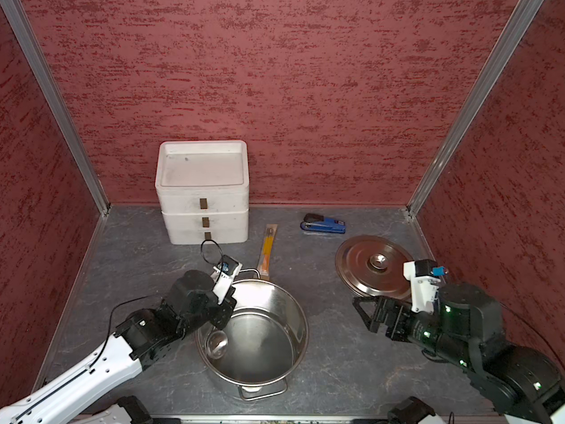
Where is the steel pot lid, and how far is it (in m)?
(374, 265), 1.039 m
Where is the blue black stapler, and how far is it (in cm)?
(316, 223), 116.3 cm
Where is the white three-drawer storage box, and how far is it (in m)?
(202, 187), 0.931 m
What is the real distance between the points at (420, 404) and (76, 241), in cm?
106.9
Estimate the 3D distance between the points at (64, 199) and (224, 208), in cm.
50.0
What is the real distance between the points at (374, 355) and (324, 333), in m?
0.140
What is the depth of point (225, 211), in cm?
99.3
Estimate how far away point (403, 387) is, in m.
0.834
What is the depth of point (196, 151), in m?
1.041
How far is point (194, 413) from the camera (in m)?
0.789
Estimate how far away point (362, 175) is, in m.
1.164
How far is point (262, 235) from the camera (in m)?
1.143
